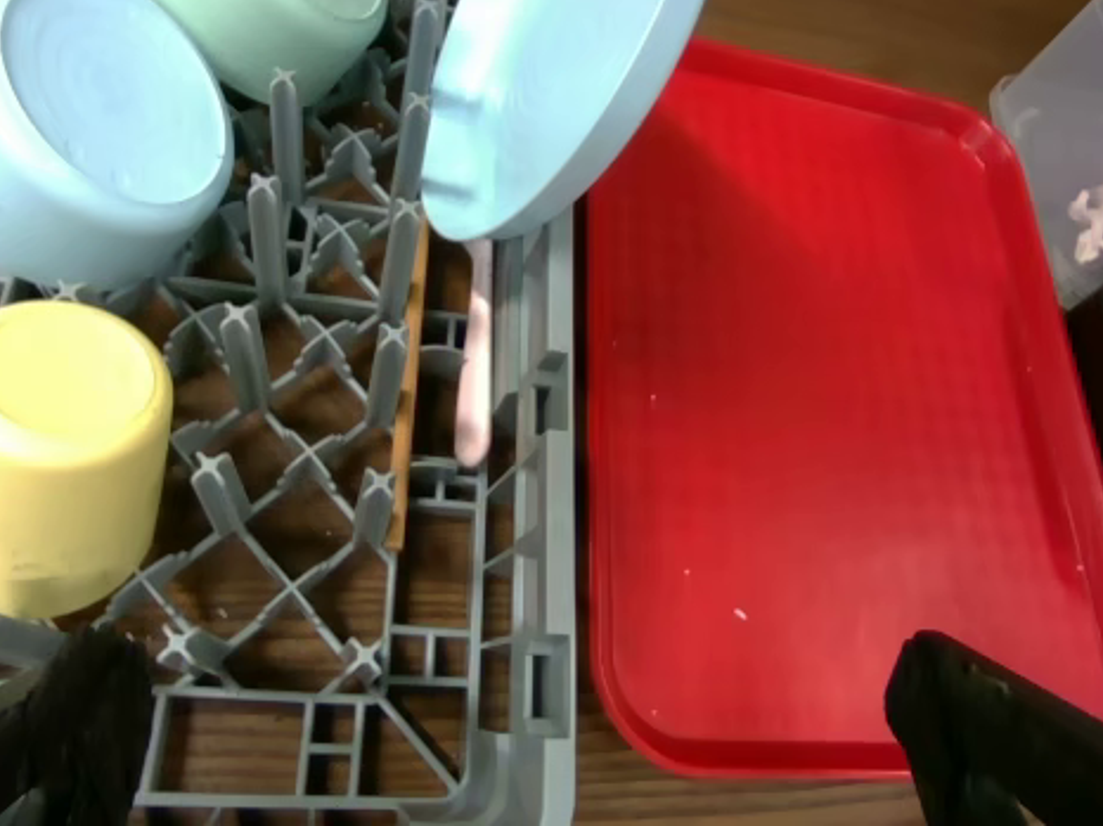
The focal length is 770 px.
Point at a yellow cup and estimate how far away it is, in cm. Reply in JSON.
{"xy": [34, 455], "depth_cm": 19.6}
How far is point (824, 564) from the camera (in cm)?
37.4
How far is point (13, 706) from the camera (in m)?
0.07
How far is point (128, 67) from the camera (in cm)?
27.1
